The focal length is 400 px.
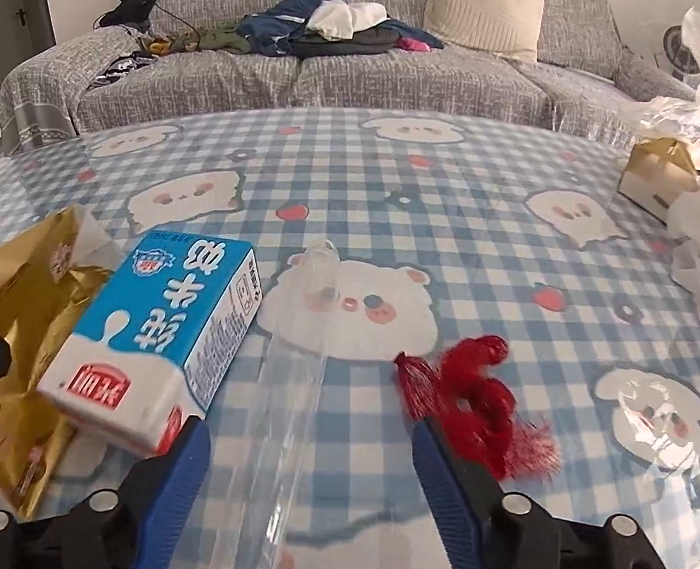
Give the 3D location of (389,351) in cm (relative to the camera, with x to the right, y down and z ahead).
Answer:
(2.1, 3.4, 20.1)

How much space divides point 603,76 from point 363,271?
177.0 cm

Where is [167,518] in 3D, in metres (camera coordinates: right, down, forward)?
(-0.039, 0.050, 0.069)

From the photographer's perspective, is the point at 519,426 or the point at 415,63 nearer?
the point at 519,426

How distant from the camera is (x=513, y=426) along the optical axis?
5.83 inches

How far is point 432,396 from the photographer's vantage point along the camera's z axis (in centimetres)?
16.4

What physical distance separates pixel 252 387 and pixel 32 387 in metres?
0.13

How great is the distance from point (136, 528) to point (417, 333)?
6.79 inches

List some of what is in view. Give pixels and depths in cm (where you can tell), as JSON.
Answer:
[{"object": "clear plastic tube", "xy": [280, 435]}, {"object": "desk", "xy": [530, 217], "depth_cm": 30.4}]

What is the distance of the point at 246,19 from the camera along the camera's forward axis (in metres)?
1.03

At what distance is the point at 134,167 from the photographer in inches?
13.90

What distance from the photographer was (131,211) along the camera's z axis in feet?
0.96

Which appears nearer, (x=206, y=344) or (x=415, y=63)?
(x=206, y=344)

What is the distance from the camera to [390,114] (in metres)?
0.45

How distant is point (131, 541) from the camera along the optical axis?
0.184 ft

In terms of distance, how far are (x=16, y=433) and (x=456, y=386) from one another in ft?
0.70

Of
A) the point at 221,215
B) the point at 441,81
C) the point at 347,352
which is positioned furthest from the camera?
the point at 441,81

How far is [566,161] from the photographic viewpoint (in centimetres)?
40.3
